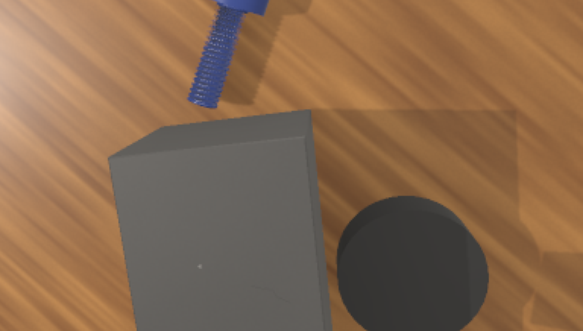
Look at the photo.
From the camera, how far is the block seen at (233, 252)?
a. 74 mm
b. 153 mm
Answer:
b. 153 mm
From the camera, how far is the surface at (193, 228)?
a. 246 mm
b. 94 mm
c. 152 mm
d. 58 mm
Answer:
c. 152 mm
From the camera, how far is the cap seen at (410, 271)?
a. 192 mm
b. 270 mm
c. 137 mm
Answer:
a. 192 mm
